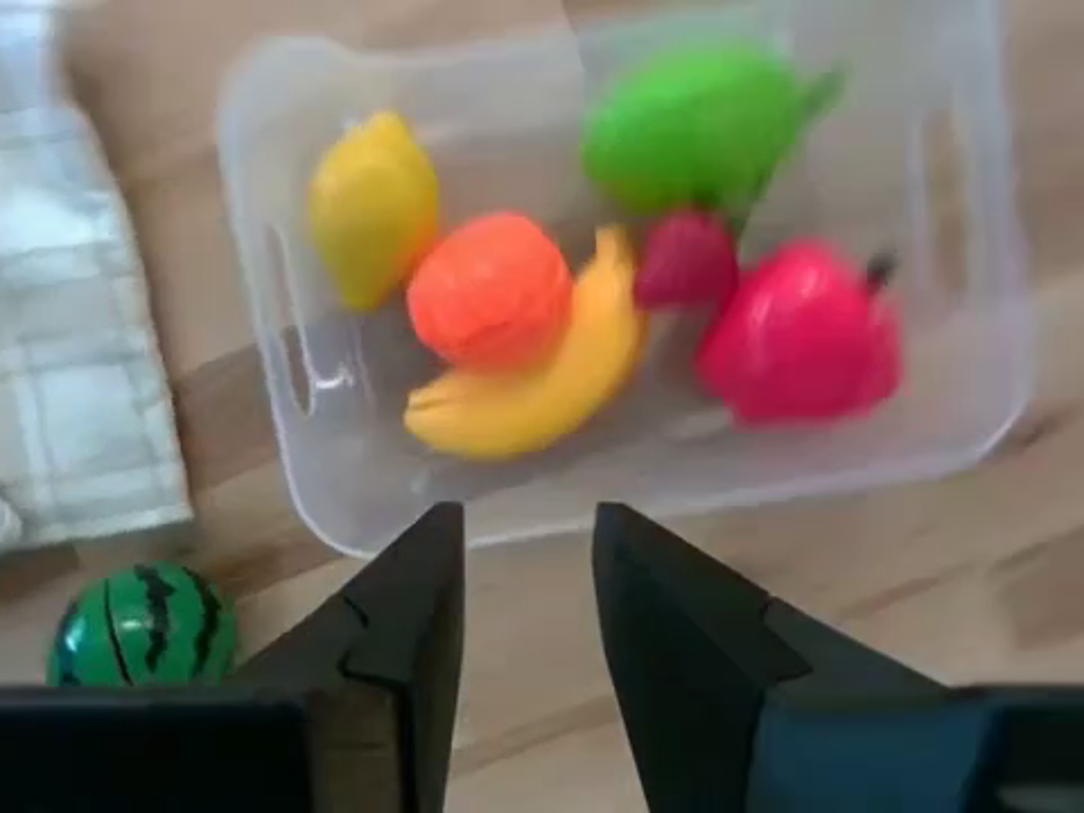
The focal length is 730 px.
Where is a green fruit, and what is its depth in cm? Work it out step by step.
Position in the image: (145, 628)
Endpoints: (59, 625), (233, 625)
Size in the image = 233 - 59 = 174 px
Physical size ≈ 5.6 cm
Distance = focal length · physical size / size in the image = 730 · 5.6 / 174 = 23.5 cm
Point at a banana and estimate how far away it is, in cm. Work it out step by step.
Position in the image: (482, 416)
Endpoints: (447, 453), (631, 293)
Size in the image = √((631 - 447)² + (453 - 293)²) = 244 px
Physical size ≈ 8.1 cm
Distance = focal length · physical size / size in the image = 730 · 8.1 / 244 = 24.2 cm
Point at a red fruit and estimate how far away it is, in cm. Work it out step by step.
Position in the image: (798, 360)
Endpoints: (706, 338), (897, 324)
Size in the image = √((897 - 706)² + (338 - 324)²) = 192 px
Physical size ≈ 5.8 cm
Distance = focal length · physical size / size in the image = 730 · 5.8 / 192 = 22.1 cm
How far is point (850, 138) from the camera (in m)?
0.261
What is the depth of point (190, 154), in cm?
26.8
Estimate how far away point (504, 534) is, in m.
0.279
